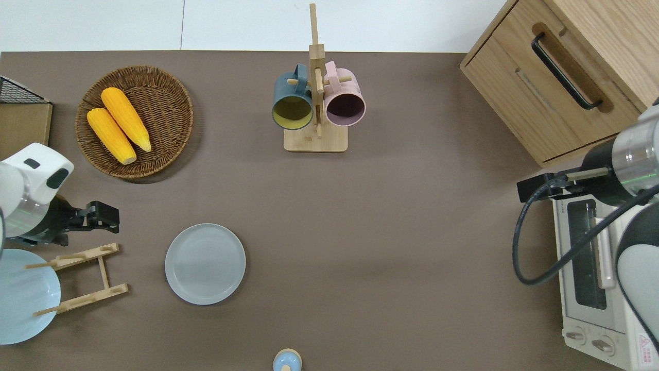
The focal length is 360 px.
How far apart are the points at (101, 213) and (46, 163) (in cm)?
11.4
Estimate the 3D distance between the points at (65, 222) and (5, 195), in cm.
11.4
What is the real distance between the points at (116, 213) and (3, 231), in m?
0.165
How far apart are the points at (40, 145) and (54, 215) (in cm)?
9.9
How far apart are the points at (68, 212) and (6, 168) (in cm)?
11.6
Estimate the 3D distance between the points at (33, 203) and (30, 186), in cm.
2.2
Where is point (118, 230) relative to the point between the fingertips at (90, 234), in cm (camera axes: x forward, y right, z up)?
0.1, 4.9, 0.6
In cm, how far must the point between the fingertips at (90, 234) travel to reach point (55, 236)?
5.1
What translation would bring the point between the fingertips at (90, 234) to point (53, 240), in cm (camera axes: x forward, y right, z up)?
-4.1, -3.7, -0.6
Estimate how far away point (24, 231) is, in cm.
48.7
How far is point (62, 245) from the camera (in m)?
0.631
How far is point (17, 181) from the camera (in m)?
0.443
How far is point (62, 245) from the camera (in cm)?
63.1
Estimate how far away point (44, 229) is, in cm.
50.3
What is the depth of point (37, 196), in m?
0.466
